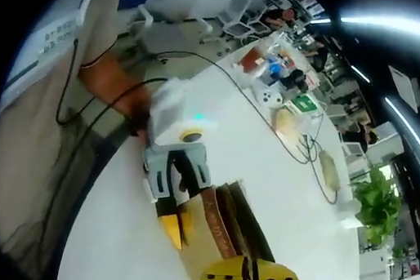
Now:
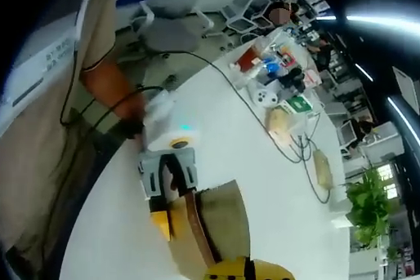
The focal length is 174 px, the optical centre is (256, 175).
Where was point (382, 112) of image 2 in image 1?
[379, 113]
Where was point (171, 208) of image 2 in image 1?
[181, 211]
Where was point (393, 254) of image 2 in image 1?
[398, 253]
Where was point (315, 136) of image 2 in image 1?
[319, 137]
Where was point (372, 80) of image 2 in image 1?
[368, 81]
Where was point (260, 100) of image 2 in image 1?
[265, 100]
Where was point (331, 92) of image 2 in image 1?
[328, 95]
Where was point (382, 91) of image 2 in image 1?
[378, 91]
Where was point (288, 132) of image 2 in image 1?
[295, 133]
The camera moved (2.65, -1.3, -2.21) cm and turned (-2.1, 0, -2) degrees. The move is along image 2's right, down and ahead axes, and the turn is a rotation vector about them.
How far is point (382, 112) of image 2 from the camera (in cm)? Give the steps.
In image 1: (379, 113)
Lens distortion: too large to triangulate
Estimated depth ≈ 409.9 cm
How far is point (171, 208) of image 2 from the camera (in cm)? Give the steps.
In image 1: (181, 211)
Lens distortion: too large to triangulate
Estimated depth ≈ 21.8 cm
